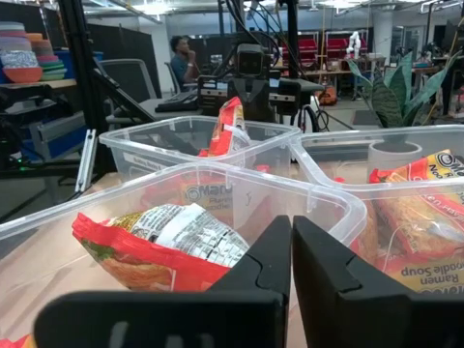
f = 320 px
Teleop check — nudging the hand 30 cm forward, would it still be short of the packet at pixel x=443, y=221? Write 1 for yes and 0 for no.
0
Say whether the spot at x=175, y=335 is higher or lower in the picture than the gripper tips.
Lower.
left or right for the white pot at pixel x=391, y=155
Right.
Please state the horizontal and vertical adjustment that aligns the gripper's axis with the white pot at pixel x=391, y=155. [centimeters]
Right: 17.0 cm, down: 6.8 cm.
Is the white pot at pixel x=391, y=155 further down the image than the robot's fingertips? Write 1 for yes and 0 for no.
0.
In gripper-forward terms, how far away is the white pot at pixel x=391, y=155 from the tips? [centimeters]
31.9 cm.
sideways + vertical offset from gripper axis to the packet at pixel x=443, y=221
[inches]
Right: 5.8 in, down: 2.9 in.
